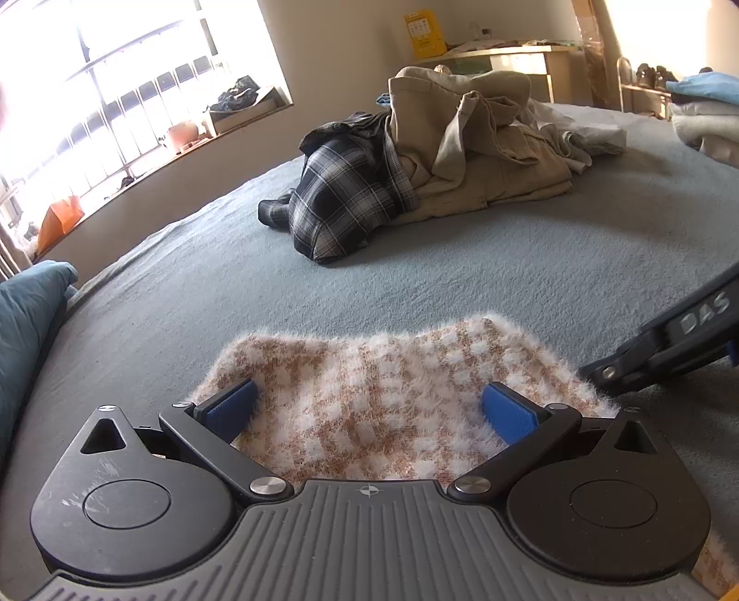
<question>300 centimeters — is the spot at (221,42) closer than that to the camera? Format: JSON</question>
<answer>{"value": true}</answer>
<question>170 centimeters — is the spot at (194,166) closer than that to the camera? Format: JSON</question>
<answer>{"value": true}</answer>
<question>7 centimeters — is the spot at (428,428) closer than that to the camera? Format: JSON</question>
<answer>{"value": false}</answer>
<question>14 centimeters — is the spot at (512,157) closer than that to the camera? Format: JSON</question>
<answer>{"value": false}</answer>
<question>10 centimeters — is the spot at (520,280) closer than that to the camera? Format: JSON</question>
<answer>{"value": false}</answer>
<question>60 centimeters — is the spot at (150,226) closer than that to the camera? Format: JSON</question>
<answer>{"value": false}</answer>
